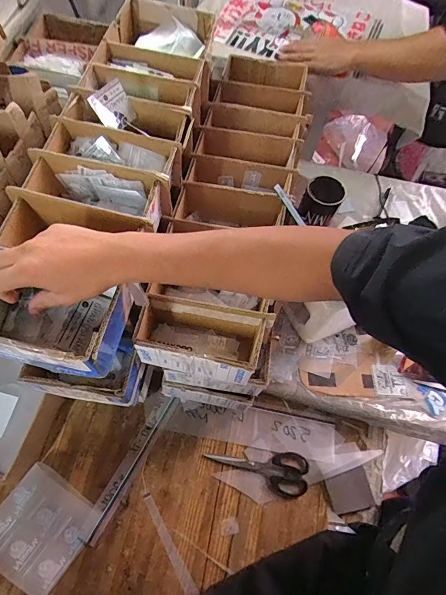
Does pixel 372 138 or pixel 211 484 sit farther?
pixel 372 138

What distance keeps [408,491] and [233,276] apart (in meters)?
1.233

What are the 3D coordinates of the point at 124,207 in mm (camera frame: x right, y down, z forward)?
(-142, -124, 497)

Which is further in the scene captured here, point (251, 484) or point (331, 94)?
point (331, 94)

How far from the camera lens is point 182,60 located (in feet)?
1.844

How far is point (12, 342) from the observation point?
1.077 feet

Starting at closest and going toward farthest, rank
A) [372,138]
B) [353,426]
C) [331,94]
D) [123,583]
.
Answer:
1. [123,583]
2. [353,426]
3. [331,94]
4. [372,138]

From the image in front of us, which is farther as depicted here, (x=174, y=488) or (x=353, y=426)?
(x=353, y=426)

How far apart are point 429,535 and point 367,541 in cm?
31.7

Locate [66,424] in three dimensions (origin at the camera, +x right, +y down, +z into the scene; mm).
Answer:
(-290, 236, 610)

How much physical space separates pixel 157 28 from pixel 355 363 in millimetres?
699

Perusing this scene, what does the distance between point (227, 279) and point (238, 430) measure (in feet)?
1.255

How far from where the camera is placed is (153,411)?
24.92 inches

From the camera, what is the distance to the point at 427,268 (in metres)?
0.272

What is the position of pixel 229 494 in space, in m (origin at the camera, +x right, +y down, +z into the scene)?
(0.009, 0.345, 0.587)

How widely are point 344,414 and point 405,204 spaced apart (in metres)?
0.534

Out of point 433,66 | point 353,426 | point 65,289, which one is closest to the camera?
point 65,289

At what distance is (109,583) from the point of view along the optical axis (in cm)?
50.7

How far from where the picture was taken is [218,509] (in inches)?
22.66

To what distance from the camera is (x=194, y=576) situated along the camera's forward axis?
20.65 inches

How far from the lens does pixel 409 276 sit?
0.278 metres

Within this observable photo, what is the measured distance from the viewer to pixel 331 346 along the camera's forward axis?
0.697 m

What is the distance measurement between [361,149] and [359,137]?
11.7 cm
